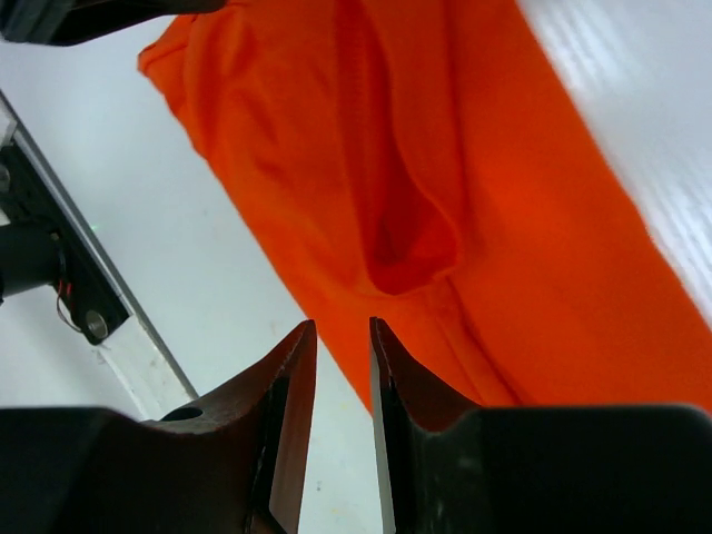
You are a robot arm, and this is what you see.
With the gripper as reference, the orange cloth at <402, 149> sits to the right.
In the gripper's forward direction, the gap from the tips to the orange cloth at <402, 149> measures 107 mm.
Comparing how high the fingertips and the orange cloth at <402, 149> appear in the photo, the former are lower.
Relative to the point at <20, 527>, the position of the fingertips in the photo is higher.
